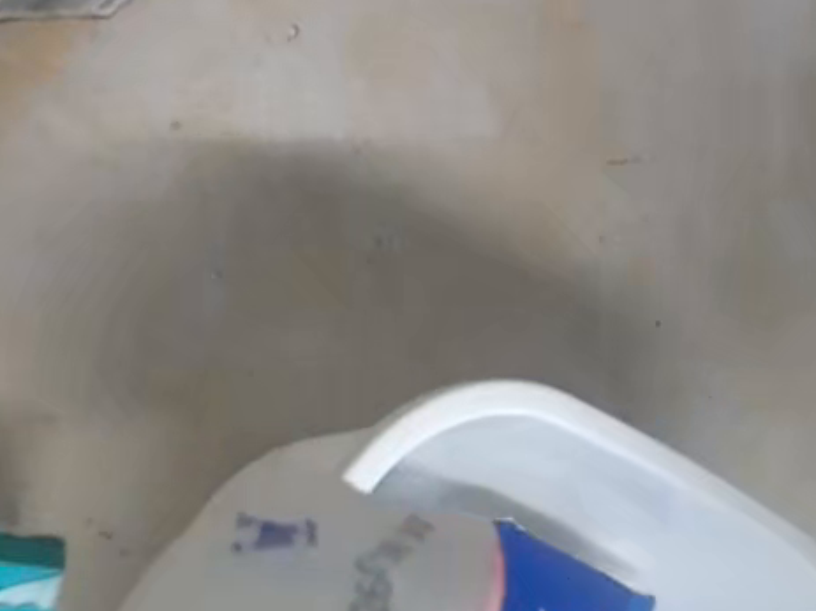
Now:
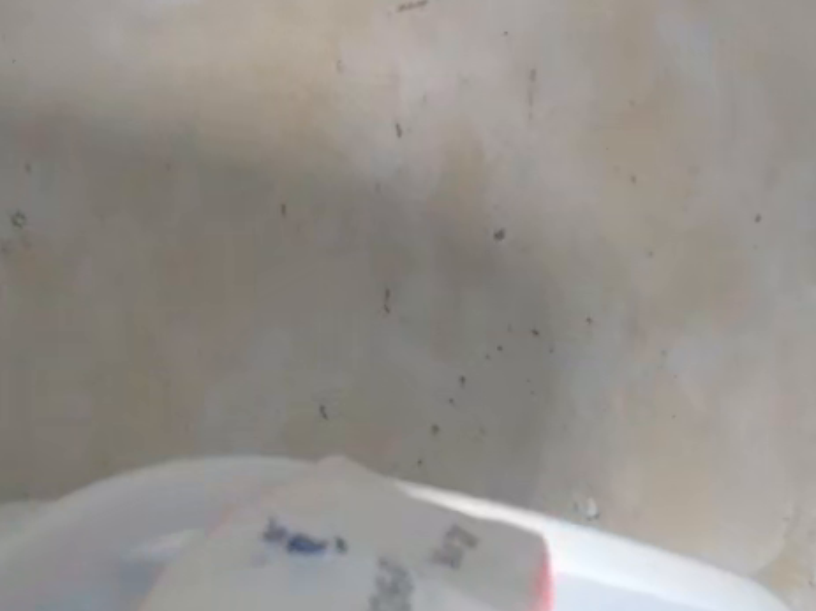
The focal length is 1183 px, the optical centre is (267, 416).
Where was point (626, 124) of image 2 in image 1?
[745, 268]
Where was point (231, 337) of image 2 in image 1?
[487, 345]
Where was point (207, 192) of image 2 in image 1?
[483, 251]
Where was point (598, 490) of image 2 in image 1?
hidden
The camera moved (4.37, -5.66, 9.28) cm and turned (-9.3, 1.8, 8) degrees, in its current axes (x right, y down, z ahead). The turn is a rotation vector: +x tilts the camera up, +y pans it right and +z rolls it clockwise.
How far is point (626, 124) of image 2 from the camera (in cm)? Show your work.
Same point in image 1: (745, 268)
Lens distortion: small, but non-square pixels can throw off triangulation
Estimated depth ≈ 23.3 cm
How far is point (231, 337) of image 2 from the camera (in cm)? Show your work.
Same point in image 1: (487, 345)
Lens distortion: small
Without the rotation = (487, 345) rotated by (9.3, -1.8, -8) degrees = (428, 122)
Disparity in y = 122 - 337 = -215 px
Pixels from centre = 122 - 416 = -294 px
Depth = (focal length · move down - pixels from centre · move ahead) / disparity = (1183 · (-5.66) - (-294) · 9.28) / (-215) = (-6695.78 - (-2728.32)) / (-215) = -3967.46 / (-215) = 18.5 cm
